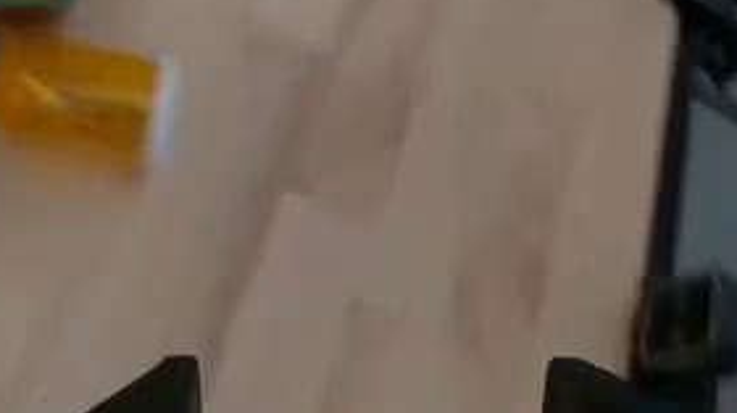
Q1. Find the depth of the point at 361,98.
a. 0.200m
b. 0.094m
c. 0.427m
d. 0.911m
A1. c

Q2. which one is more distant the point at 561,159 or the point at 148,11
a. the point at 561,159
b. the point at 148,11
A2. a

Q3. How much further from the camera does the point at 535,69 appear to be than the point at 343,159?
a. 0.369m
b. 0.170m
c. 0.036m
d. 0.078m
A3. d

Q4. the depth at the point at 82,9?
a. 0.379m
b. 0.614m
c. 0.233m
d. 0.144m
A4. a

Q5. How far is the point at 525,316 from where the picture was taken?
a. 1.547m
b. 0.218m
c. 0.419m
d. 0.805m
A5. c

